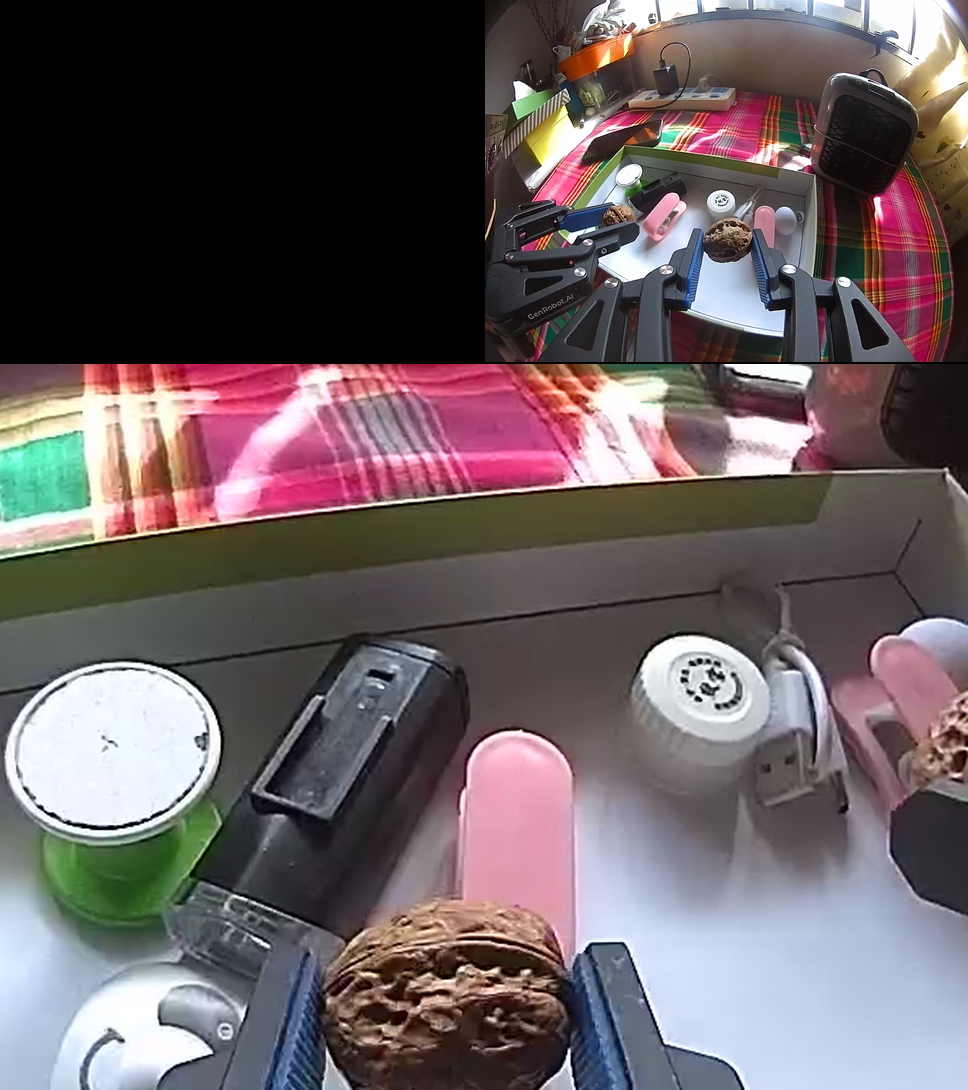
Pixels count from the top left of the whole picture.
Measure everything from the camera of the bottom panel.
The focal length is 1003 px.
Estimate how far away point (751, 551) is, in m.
0.22
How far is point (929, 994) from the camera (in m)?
0.17
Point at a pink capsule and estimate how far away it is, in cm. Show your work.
Position in the image: (517, 827)
Opposite edges: (457, 849), (575, 846)
Span in the image = sqrt((575 - 457)**2 + (849 - 846)**2) = 118 px
True span ~ 1.9 cm
Distance from the camera = focal length * true span / span in the image = 1003 * 1.9 / 118 = 16.1 cm
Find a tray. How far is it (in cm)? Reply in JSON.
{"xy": [785, 527], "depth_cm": 21.7}
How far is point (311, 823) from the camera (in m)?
0.15
